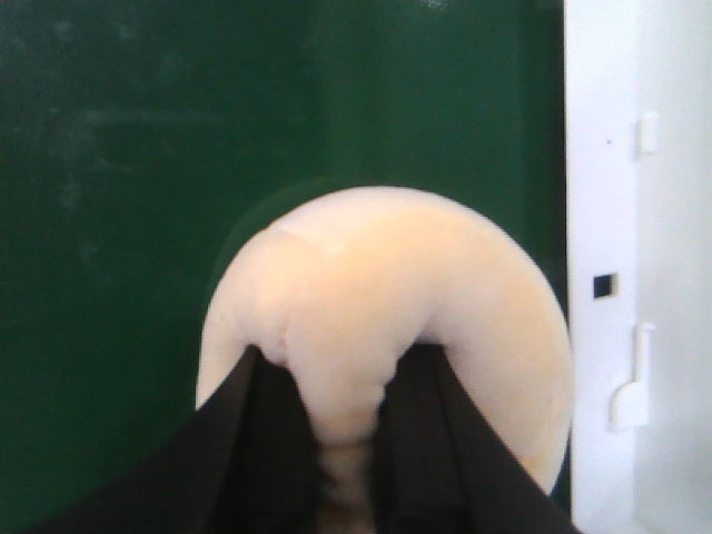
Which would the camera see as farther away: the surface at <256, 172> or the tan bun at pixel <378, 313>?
surface at <256, 172>
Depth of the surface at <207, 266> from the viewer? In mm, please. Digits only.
127
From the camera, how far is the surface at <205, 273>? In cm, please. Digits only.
12.7
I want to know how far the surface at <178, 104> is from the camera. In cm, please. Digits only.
12.0
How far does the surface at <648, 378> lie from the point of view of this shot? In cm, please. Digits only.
14.9
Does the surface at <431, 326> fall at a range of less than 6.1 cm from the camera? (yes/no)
no
